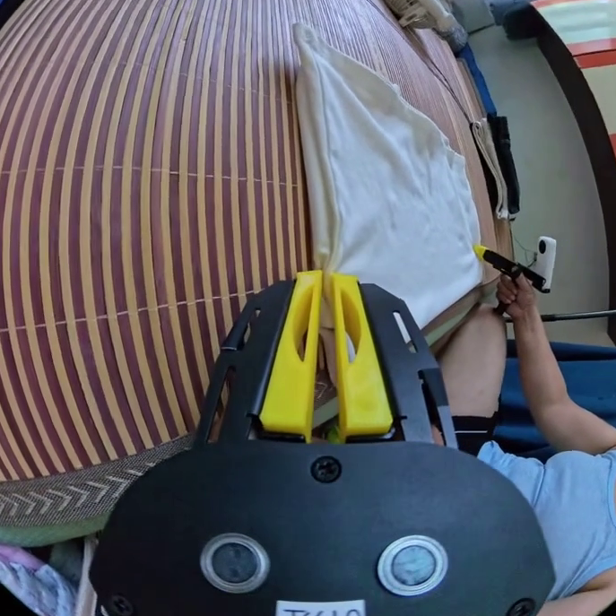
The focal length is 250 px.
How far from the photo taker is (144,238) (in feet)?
0.422

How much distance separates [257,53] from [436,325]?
1.649 ft

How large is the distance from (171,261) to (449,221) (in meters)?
0.532

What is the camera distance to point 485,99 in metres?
1.128

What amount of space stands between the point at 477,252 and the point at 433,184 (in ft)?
0.947

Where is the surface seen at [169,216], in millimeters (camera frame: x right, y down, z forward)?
(-88, -55, 138)

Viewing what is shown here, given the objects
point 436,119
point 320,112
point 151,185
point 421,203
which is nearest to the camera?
point 151,185

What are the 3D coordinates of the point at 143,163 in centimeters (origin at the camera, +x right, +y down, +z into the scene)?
(-10.5, -8.6, 12.1)

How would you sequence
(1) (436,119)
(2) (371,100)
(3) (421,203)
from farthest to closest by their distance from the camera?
1. (1) (436,119)
2. (3) (421,203)
3. (2) (371,100)

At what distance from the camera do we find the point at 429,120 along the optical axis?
1.082ft

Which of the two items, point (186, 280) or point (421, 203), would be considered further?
point (421, 203)

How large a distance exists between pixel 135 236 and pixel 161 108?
0.093m

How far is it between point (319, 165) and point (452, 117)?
2.649 feet

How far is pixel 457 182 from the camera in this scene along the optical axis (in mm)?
510

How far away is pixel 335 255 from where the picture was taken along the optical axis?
22.0 centimetres

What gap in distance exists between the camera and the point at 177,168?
136mm

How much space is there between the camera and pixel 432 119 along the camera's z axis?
455 mm

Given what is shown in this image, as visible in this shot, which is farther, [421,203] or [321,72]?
[421,203]

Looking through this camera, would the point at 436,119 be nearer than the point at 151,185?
No

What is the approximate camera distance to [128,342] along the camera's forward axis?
0.412 ft

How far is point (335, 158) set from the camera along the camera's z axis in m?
0.206

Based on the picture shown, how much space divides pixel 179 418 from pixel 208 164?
17.3 centimetres

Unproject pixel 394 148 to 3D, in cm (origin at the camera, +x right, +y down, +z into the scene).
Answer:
(11.6, -21.2, 28.2)
